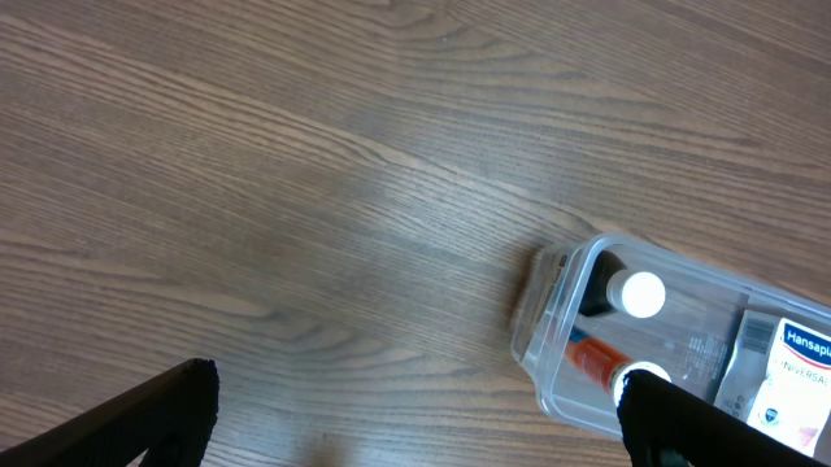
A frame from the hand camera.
### closer to camera: the white cap at pixel x=636, y=291 or the container at pixel x=682, y=339?
The white cap.

### For my lab report, what is the width of the white cap at pixel x=636, y=291 (millimetres)?
35 mm.

